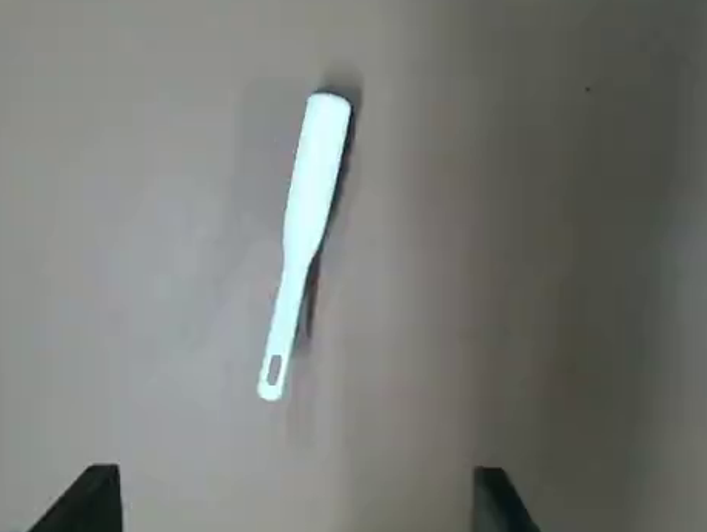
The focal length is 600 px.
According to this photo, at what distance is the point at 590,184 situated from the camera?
593mm

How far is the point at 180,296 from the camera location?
60.1 centimetres

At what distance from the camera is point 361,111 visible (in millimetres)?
574

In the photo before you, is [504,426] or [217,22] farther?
[504,426]

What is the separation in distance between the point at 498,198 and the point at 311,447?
32.3 centimetres

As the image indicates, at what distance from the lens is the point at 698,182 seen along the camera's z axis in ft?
1.95

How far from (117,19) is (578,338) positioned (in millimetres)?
548

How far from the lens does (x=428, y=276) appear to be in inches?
23.79

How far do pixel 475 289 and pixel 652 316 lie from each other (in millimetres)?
186

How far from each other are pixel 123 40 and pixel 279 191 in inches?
7.91

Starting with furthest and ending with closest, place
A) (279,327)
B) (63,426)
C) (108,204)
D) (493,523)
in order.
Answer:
(63,426) → (108,204) → (279,327) → (493,523)

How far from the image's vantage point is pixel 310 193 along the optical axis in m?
0.54

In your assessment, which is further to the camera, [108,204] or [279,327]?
[108,204]

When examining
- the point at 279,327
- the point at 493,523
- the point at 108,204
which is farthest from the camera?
the point at 108,204

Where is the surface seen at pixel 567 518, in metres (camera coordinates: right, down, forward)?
(0.236, 0.280, 0.658)

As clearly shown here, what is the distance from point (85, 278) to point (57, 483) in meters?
0.23

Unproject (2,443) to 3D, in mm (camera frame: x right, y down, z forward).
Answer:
(-379, 191, 622)

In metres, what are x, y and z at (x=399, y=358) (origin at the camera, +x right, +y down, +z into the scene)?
(0.047, 0.096, 0.619)

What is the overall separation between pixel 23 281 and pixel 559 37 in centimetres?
57.5

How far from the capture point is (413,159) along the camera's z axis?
583 mm

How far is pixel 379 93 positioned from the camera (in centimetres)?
57.1

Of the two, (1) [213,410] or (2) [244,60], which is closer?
(2) [244,60]

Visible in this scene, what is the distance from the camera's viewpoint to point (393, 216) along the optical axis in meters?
0.59
